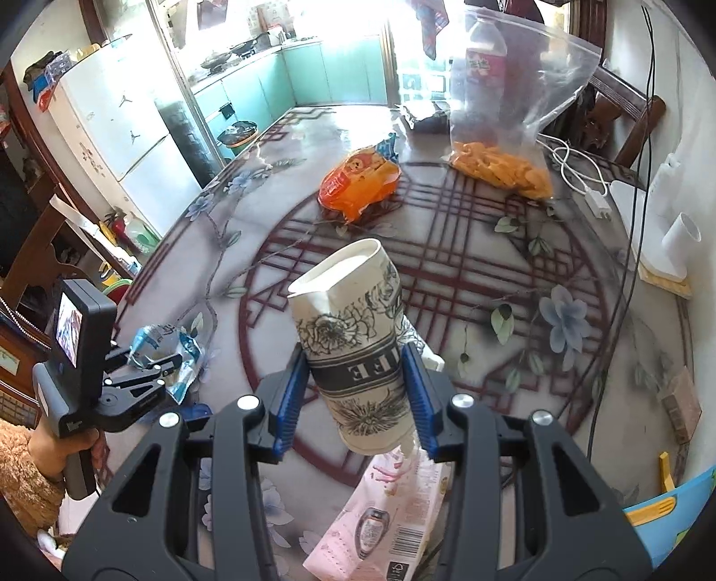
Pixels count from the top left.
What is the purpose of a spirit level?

A spirit level is used to check whether a surface is horizontal or vertical.

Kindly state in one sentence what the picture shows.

The picture shows a gripper with blue-lined jaws holding a printed paper cup over a cluttered, flower-patterned table in a home.

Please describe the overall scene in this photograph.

A table decorated with flowers and a dark lattice pattern fills most of the view, with snack packaging, a clear plastic bag and cables lying on it. A black two-jawed gripper is in the foreground, and a hand at the left holds another black handheld device with a small screen. Behind the table are a white refrigerator and a bright kitchen area with turquoise cabinets.

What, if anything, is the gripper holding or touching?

A patterned paper cup.

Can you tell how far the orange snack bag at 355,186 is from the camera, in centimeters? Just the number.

31.9

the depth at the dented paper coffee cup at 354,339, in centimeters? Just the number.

10.5

